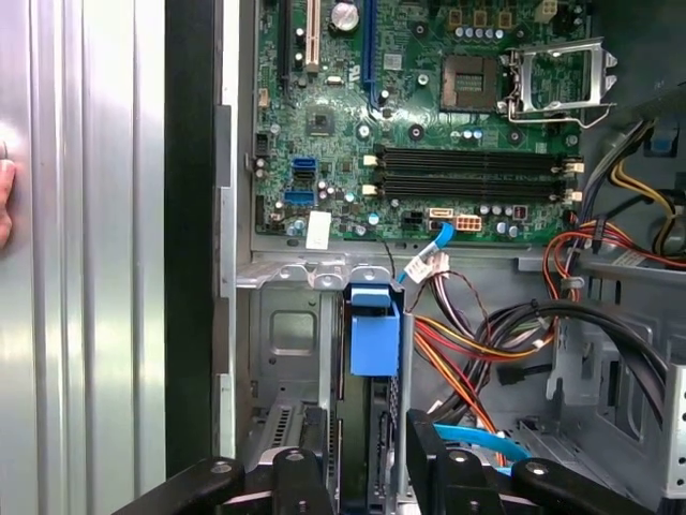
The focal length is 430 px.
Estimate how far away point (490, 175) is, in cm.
31.5
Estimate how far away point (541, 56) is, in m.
0.311
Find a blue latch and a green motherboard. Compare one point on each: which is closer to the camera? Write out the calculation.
Blue latch: pixel (375, 335), depth: about 18.4 cm
Green motherboard: pixel (339, 115), depth: about 31.4 cm
Compare the depths: 18.4 < 31.4
Answer: blue latch
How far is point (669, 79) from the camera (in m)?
0.244
